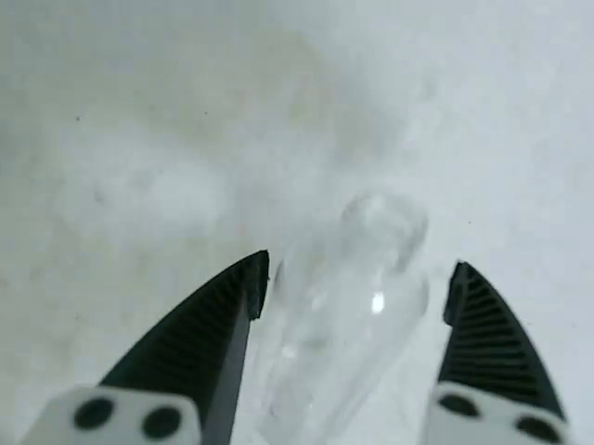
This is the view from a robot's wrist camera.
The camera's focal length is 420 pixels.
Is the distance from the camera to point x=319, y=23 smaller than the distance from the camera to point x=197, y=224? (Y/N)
Y
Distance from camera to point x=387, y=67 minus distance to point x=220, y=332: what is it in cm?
The distance from the camera to point x=387, y=67 exceeds that to point x=220, y=332 by 3.8 cm.
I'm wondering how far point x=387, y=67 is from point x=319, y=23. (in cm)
As the crow flies, point x=319, y=23 to point x=387, y=67 is 2.6 cm.
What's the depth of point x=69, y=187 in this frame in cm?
Point x=69, y=187 sits 15.0 cm from the camera.
